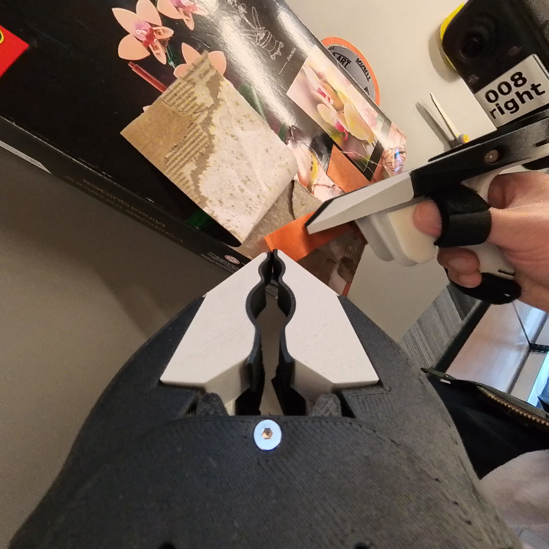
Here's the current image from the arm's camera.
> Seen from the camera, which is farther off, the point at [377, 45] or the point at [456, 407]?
The point at [377, 45] sits farther back.
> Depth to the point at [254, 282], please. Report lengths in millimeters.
Depth: 105 millimetres.
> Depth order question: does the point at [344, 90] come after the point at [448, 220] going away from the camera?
yes
